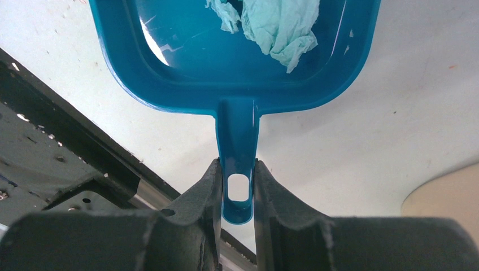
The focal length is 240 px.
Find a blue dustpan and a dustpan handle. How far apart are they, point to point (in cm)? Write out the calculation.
Blue dustpan: pixel (190, 69), depth ≈ 13.3 cm
Dustpan handle: pixel (236, 118), depth ≈ 12.3 cm
Offset in the image plane ≈ 3.8 cm
Depth offset = 13.3 - 12.3 = 1.0 cm
Total distance = √(offset in the image plane² + depth offset²) = √(3.8² + 1.0²) = 3.9 cm
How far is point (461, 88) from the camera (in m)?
0.174
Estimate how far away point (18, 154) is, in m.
0.176
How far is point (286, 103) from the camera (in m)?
0.117
